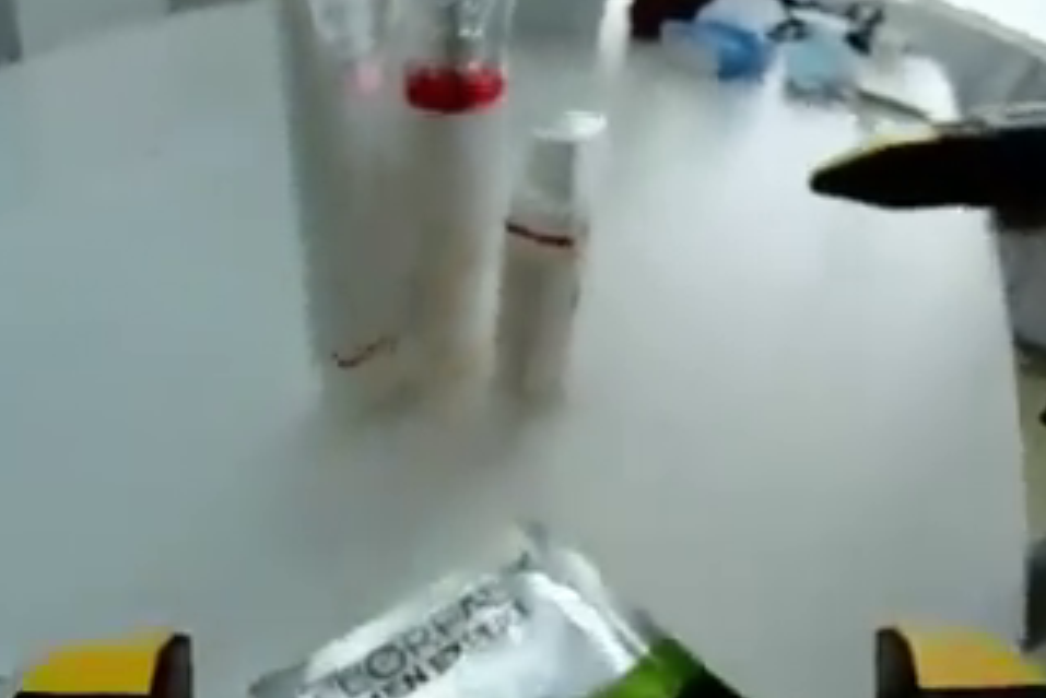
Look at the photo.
Could you tell me the width of the small white bottle at (x=549, y=211), in mm?

The small white bottle at (x=549, y=211): about 30 mm.

